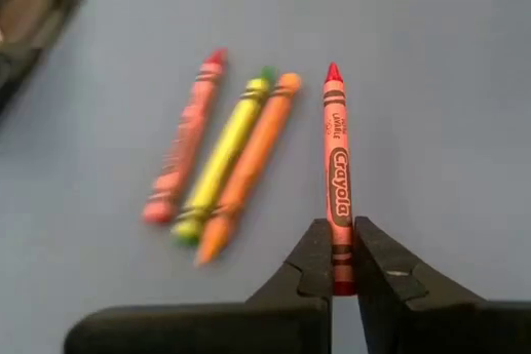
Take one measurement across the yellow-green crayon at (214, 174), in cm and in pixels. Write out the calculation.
True size: about 8.9 cm
Edges: (181, 241), (268, 67)
Size in the image = sqrt((268 - 181)^2 + (241 - 67)^2) = 195 px
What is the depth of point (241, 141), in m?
0.146
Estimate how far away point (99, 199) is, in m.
0.147
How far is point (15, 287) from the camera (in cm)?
13.5
